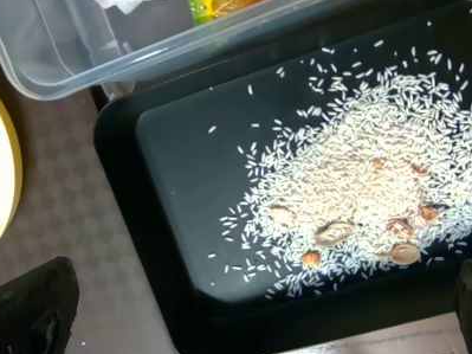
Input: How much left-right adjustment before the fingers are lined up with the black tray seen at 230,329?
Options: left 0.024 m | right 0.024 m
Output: left 0.024 m
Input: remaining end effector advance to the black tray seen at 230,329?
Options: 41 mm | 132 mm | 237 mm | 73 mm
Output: 132 mm
